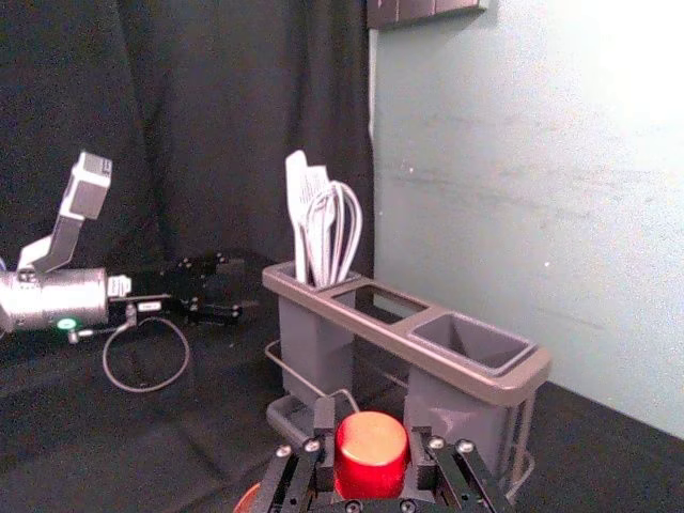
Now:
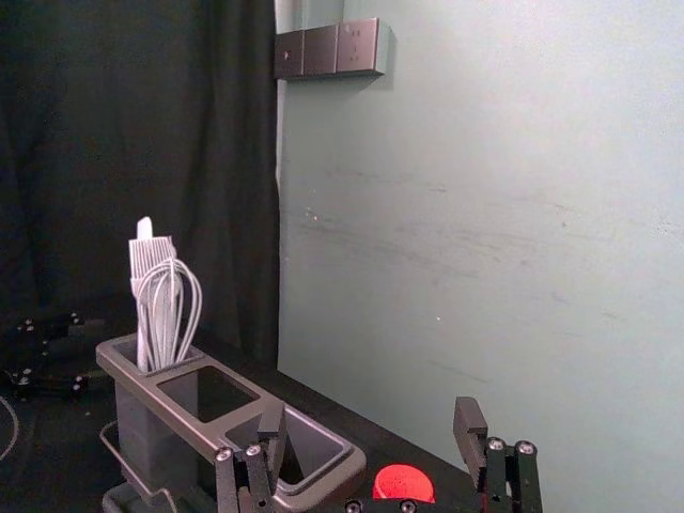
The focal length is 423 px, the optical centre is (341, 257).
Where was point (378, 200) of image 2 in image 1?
[480, 145]
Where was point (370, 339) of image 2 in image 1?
[470, 288]
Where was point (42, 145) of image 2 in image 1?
[162, 111]
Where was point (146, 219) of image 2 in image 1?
[298, 153]
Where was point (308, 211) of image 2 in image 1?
[403, 162]
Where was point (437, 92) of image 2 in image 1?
[549, 22]
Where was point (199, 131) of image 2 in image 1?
[296, 89]
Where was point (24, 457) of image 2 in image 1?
[191, 376]
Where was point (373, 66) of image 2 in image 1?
[476, 2]
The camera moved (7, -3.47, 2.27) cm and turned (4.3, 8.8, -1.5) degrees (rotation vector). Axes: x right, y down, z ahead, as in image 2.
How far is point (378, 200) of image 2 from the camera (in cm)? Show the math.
Same point in image 1: (480, 145)
Lens distortion: small
With the camera's turn undone = (480, 145) rotated by (-4.3, -8.8, 1.5) degrees = (412, 185)
Parallax in x = 412 − 378 = 34 px
Pixels from centre = 412 − 341 = 71 px
Depth = (focal length × move right − pixels from centre × move ahead) ÷ parallax = (423 × 7 − 71 × 2.27) ÷ 34 = (2961 − 161.17) ÷ 34 = 2799.83 ÷ 34 = 82.3 cm
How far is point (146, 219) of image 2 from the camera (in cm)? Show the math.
Same point in image 1: (298, 153)
Lens distortion: small
With the camera's turn undone = (298, 153) rotated by (-4.3, -8.8, 1.5) degrees = (234, 182)
Parallax in x = 234 − 146 = 88 px
Pixels from centre = 234 − 341 = -107 px
Depth = (focal length × move right − pixels from centre × move ahead) ÷ parallax = (423 × 7 − (-107) × 2.27) ÷ 88 = (2961 − (-242.89)) ÷ 88 = 3203.89 ÷ 88 = 36.4 cm
